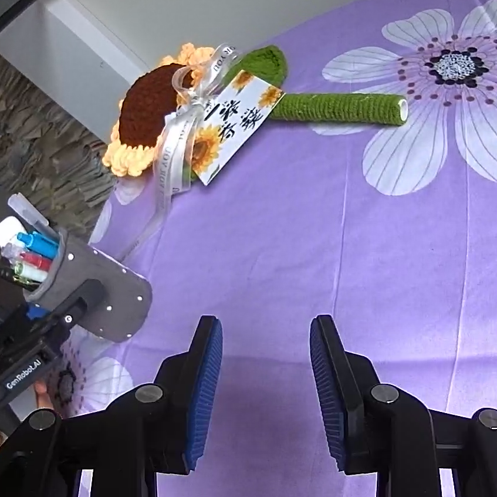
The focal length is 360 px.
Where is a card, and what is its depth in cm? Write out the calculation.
Location: (244, 104)
Edge pixels: (191, 167), (263, 81)
Apparent size = sqrt((263 - 191)**2 + (167 - 81)**2) = 112 px
Real size ~ 10.8 cm
Distance = focal length * real size / apparent size = 360 * 10.8 / 112 = 34.7 cm
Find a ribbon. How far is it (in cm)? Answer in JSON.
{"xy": [176, 146], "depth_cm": 33.0}
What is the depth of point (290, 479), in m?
0.158
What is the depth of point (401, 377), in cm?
15.6
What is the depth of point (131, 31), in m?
0.673
